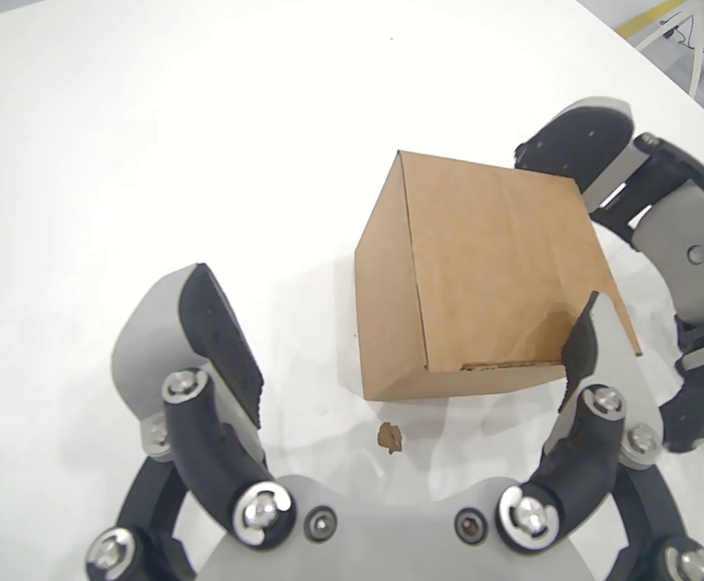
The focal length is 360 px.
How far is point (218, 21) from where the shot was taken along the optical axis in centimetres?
24.9

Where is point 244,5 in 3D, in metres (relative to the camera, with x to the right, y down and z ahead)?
(-0.083, -0.216, 0.263)

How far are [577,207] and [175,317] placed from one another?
0.495 ft

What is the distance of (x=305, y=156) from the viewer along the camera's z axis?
0.719 feet

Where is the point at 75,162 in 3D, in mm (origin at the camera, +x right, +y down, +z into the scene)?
(-140, -65, 187)

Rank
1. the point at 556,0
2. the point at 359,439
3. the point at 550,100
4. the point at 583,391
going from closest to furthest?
the point at 583,391 → the point at 359,439 → the point at 550,100 → the point at 556,0

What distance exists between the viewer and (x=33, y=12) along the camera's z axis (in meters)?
0.216

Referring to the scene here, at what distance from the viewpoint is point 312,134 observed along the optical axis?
8.96 inches

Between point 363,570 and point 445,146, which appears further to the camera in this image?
point 445,146

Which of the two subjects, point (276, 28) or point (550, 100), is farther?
point (550, 100)

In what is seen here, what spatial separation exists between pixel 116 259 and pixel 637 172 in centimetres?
24.3

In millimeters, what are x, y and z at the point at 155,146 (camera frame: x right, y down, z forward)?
(-108, -79, 200)

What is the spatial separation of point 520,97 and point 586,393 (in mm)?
310

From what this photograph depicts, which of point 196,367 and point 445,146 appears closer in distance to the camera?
point 196,367

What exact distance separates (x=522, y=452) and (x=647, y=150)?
153mm

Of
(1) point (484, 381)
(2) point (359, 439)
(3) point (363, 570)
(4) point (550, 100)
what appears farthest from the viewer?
(4) point (550, 100)

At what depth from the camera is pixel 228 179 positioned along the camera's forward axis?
0.202 meters

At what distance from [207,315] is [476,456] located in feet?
0.463

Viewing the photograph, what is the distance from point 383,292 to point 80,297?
0.133 meters

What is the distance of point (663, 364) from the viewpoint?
0.211 metres

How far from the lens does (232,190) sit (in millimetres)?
200

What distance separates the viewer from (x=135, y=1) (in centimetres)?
23.9

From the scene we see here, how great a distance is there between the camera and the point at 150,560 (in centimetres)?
6.9
